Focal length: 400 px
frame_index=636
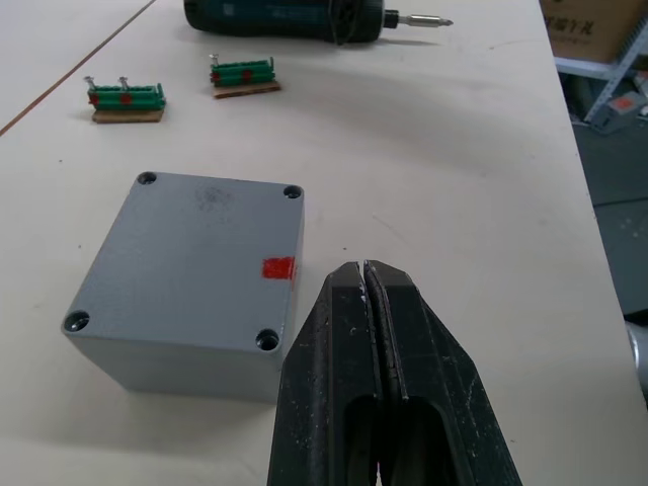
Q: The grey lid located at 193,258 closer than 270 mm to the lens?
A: yes
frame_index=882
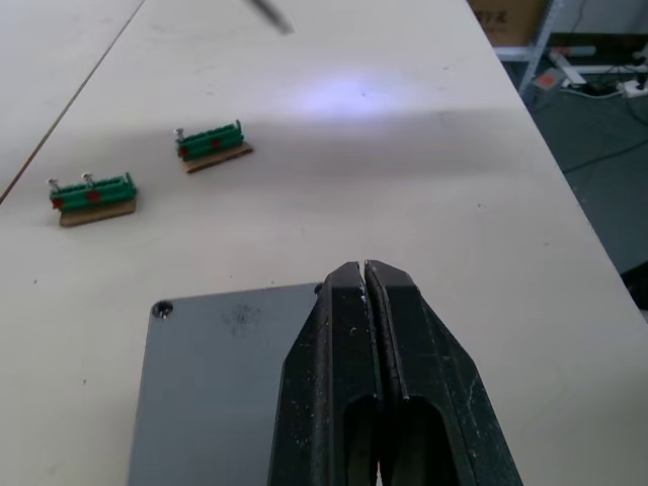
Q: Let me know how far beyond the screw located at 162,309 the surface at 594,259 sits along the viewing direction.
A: approximately 91 mm
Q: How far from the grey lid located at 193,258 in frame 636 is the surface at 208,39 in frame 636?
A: approximately 277 mm
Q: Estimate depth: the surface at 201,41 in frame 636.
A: approximately 343 mm
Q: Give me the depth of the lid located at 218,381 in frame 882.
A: approximately 133 mm
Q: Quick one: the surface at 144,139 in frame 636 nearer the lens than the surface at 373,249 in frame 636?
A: no
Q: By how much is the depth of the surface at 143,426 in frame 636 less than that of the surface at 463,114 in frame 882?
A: 175 mm
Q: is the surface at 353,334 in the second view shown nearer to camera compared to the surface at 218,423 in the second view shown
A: yes
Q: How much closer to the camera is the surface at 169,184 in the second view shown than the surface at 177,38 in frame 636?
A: 74 mm
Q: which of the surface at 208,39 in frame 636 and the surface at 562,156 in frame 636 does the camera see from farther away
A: the surface at 208,39 in frame 636
